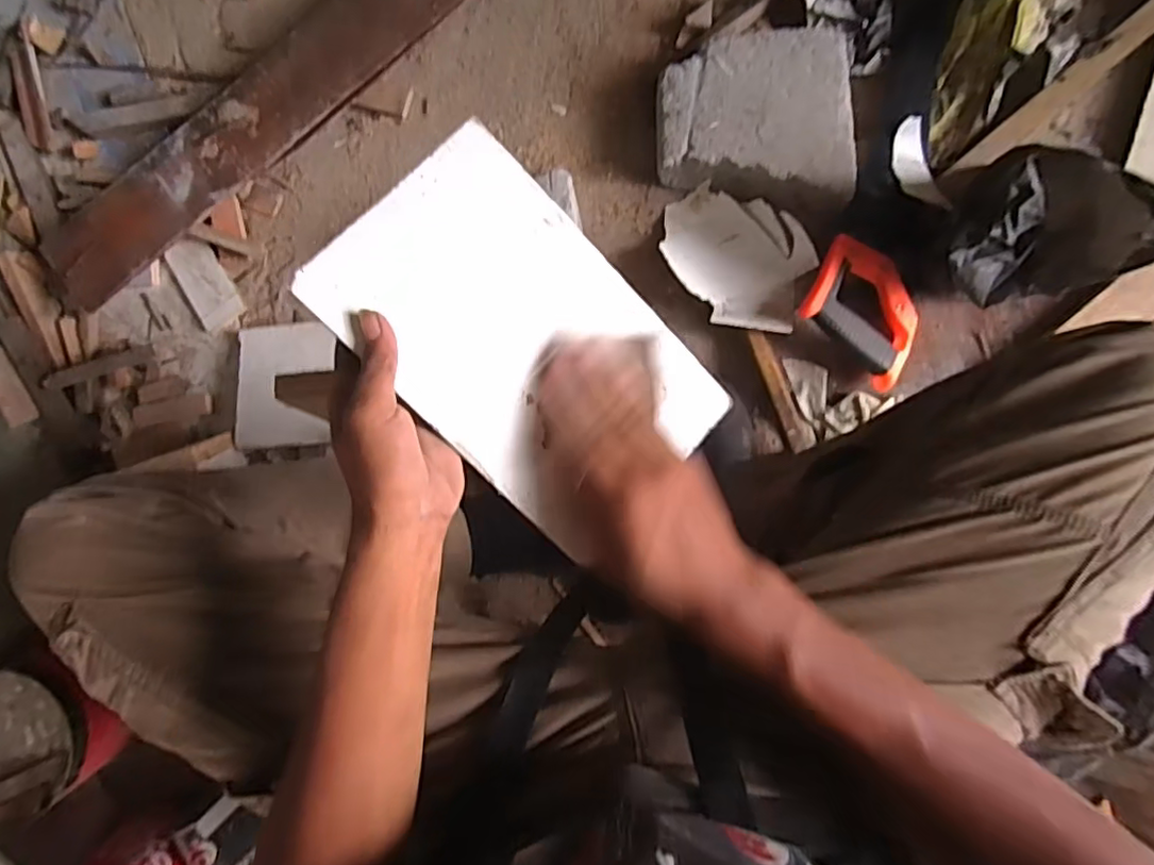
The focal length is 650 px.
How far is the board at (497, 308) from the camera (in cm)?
39.3
